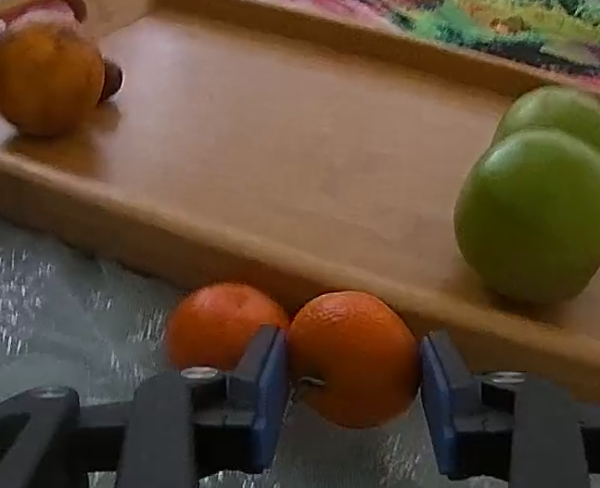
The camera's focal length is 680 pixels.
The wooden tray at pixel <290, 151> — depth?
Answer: Around 0.299 meters
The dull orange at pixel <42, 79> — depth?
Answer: Around 0.252 meters
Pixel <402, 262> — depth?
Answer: Around 0.243 meters
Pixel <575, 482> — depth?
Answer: Around 0.068 meters
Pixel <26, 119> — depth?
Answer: Around 0.260 meters
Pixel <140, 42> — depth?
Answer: Around 0.384 meters
